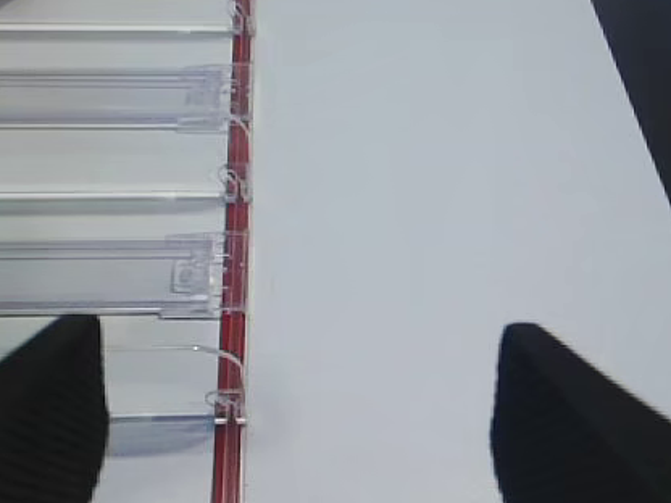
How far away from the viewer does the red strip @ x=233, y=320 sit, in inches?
About 10.8 inches
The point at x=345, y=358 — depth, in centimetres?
About 26.8 centimetres
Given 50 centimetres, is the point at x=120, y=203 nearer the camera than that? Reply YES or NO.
YES
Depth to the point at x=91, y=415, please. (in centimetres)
About 11.4 centimetres
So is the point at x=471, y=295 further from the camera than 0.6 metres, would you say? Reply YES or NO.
NO
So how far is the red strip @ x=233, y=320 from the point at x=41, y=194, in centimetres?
About 9.5 centimetres
